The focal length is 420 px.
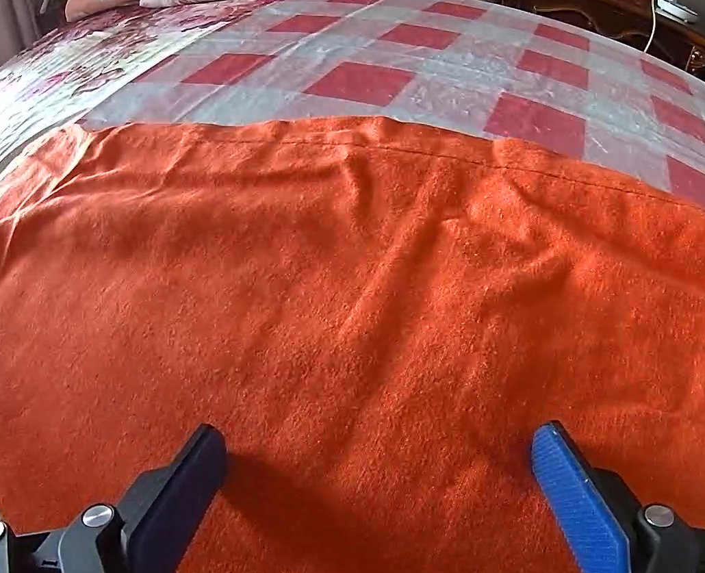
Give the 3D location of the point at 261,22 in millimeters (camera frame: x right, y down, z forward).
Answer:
(-96, -268, 361)

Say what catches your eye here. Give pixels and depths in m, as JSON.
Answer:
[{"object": "orange pants", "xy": [378, 301], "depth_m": 0.139}, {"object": "red-and-white checked sheet", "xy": [446, 68], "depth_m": 0.267}]

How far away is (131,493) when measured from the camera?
75mm

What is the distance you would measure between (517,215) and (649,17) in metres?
1.00

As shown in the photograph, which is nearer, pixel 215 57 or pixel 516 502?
pixel 516 502

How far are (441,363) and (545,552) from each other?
0.214 feet

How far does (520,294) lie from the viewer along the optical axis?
0.444 feet

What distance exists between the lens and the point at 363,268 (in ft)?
0.48

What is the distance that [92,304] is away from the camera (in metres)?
0.15

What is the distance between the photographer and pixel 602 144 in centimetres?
21.0

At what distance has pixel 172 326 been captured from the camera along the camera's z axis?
0.14 metres

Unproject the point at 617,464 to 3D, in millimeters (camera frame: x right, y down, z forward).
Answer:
(78, 52, 99)

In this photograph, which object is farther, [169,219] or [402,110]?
[402,110]

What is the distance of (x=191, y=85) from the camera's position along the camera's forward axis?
275mm

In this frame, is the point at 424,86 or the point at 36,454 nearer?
the point at 36,454

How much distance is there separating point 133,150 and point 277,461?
0.19 meters

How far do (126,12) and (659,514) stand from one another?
1687 mm

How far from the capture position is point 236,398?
12.4 cm
